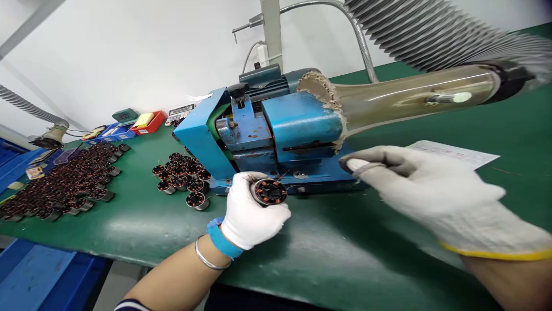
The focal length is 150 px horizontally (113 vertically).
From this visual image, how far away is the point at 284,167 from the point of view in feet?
1.12

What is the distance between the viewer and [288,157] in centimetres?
27.6

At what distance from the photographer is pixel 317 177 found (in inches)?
13.03

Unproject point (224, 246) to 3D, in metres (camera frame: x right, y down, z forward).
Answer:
(-0.062, 0.158, 0.198)

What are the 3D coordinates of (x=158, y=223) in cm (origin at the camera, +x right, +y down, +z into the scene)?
(-25.7, 21.9, 29.2)

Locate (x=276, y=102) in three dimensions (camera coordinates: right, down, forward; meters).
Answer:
(0.000, -0.119, 0.290)

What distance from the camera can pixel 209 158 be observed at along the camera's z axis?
24.1 centimetres

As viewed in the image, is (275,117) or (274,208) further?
(275,117)

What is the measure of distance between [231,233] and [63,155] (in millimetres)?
1111

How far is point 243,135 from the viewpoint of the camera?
0.24 m

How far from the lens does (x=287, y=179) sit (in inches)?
12.73

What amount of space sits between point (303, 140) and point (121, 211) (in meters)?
0.52

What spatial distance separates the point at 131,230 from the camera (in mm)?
271

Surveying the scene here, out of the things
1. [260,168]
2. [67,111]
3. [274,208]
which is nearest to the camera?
[274,208]

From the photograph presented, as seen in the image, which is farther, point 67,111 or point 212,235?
point 67,111

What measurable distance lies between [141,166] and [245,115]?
1.667 feet

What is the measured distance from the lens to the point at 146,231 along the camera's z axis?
0.27m

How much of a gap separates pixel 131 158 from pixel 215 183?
21.72 inches

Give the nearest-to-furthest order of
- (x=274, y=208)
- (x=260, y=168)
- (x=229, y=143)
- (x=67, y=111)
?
1. (x=274, y=208)
2. (x=229, y=143)
3. (x=260, y=168)
4. (x=67, y=111)

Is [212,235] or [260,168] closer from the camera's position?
[212,235]

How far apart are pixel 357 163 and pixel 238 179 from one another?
13.6cm

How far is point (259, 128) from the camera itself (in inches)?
9.94

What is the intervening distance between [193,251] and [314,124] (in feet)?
0.93
